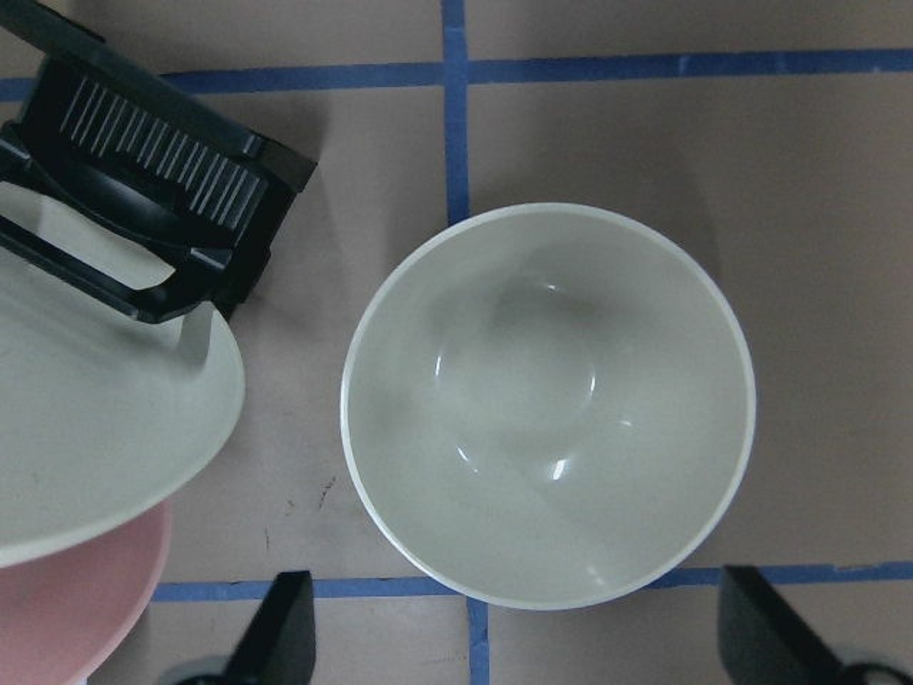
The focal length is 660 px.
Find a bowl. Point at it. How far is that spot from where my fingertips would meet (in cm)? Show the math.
Where the fingertips would meet: at (511, 582), depth ~ 16.0 cm
Bowl: at (547, 407), depth ~ 31.1 cm
Forward = object depth - fingertip depth = 31.1 - 16.0 = 15.1 cm
Right of the fingertips ~ 2.8 cm
Down from the fingertips ~ -2.8 cm
Total distance = sqrt(forward**2 + right**2 + down**2) = sqrt(15.1**2 + 2.8**2 + (-2.8)**2) = 15.6 cm
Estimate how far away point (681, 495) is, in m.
0.266
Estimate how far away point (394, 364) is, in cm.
27.7
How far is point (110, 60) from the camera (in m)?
0.218
